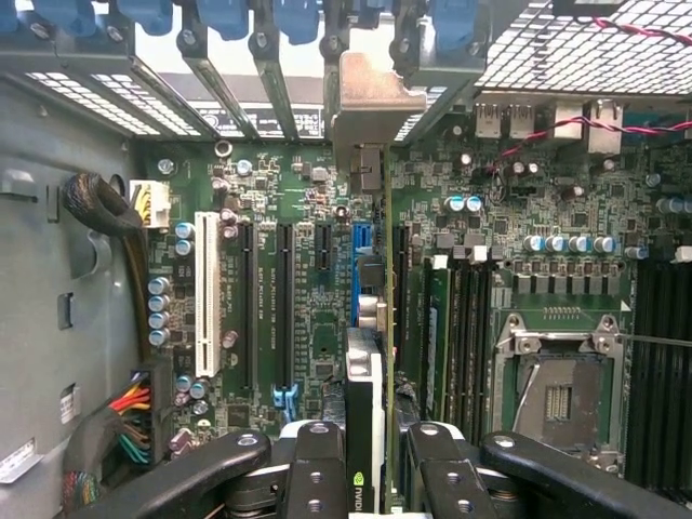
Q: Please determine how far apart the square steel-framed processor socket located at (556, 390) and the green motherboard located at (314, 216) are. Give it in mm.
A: Somewhere around 170 mm.
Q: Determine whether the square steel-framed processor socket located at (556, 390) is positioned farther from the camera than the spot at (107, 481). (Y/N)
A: Y
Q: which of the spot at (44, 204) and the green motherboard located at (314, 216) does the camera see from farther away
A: The green motherboard located at (314, 216) is deeper.
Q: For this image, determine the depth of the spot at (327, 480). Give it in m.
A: Roughly 0.081 m.
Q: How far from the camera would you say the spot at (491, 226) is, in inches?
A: It's 9.3 in away.
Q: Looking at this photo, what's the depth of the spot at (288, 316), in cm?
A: The depth is 23.2 cm.
